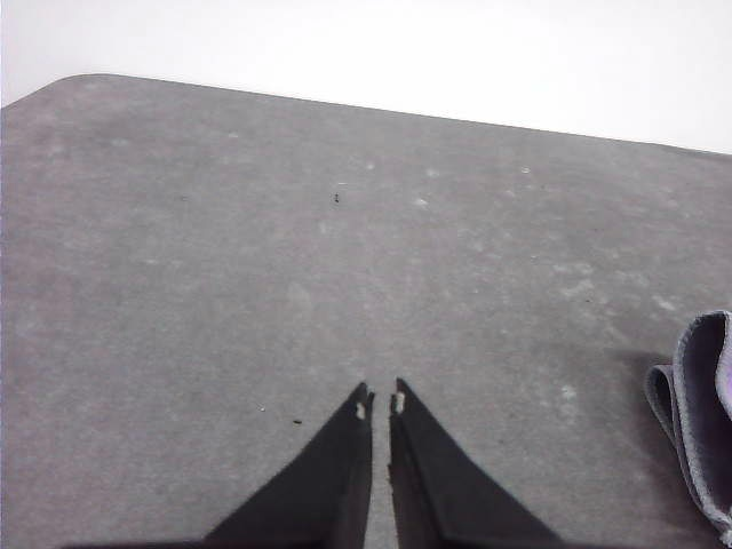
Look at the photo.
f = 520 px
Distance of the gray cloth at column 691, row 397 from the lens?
26.7 centimetres
